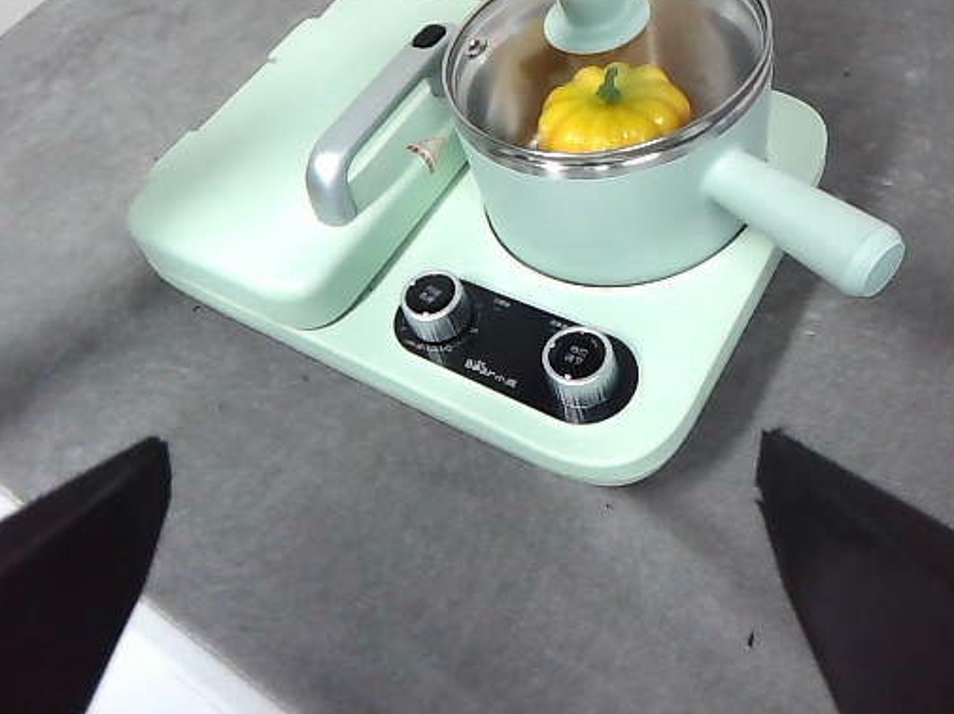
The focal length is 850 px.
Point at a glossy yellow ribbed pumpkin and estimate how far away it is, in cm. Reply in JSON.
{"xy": [622, 104], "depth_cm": 43.6}
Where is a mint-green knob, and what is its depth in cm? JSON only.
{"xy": [601, 14], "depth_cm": 38.0}
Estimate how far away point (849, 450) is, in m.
0.404
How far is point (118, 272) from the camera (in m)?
0.609
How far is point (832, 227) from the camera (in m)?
0.339
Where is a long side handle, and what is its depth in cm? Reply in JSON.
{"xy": [420, 57], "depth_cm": 47.5}
